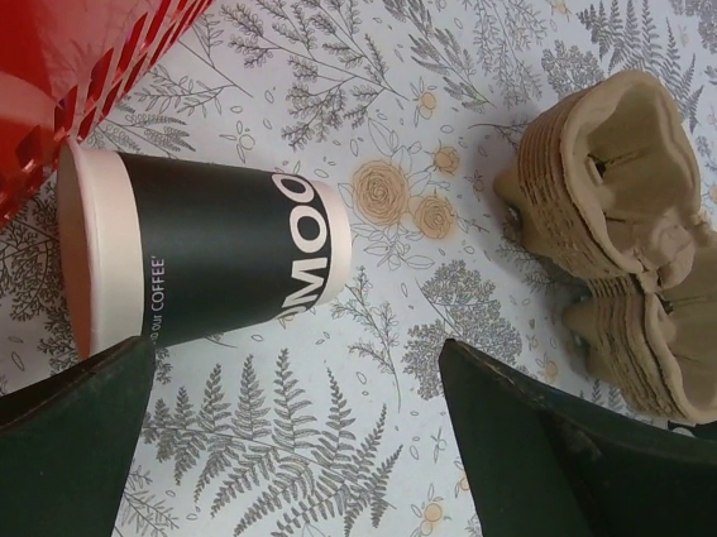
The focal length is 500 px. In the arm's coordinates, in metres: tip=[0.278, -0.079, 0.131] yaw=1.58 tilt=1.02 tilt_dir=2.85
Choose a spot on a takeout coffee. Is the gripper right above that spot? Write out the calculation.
Takeout coffee: at (183, 250)
Going straight down, the gripper lands at: (203, 342)
Offset right in the picture ≈ -0.028 m
Offset up in the picture ≈ 0.033 m
Picture right, in the arm's axes = (cos(yaw), sin(yaw)) = (cos(1.58), sin(1.58)) = (-0.009, 1.000)
Picture up, in the arm's axes = (-sin(yaw), cos(yaw)) = (-1.000, -0.009)
Move = offset right × picture right + offset up × picture up = -0.028 × (-0.009, 1.000) + 0.033 × (-1.000, -0.009) = (-0.033, -0.028) m
Target = tip + move = (0.278, -0.079) + (-0.033, -0.028) = (0.245, -0.107) m
Length of the move = √((-0.033)² + (-0.028)²) = 0.043 m
Lined up (within 0.02 m)? 0.043 ≥ 0.02, so no
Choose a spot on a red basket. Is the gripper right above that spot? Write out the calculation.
Red basket: at (18, 67)
Going straight down, the gripper lands at: (203, 342)
Offset right in the picture ≈ -0.074 m
Offset up in the picture ≈ 0.062 m
Picture right, in the arm's axes = (cos(yaw), sin(yaw)) = (cos(1.58), sin(1.58)) = (-0.009, 1.000)
Picture up, in the arm's axes = (-sin(yaw), cos(yaw)) = (-1.000, -0.009)
Move = offset right × picture right + offset up × picture up = -0.074 × (-0.009, 1.000) + 0.062 × (-1.000, -0.009) = (-0.061, -0.075) m
Target = tip + move = (0.278, -0.079) + (-0.061, -0.075) = (0.217, -0.154) m
Length of the move = √((-0.061)² + (-0.075)²) = 0.097 m
Lined up (within 0.02 m)? 0.097 ≥ 0.02, so no
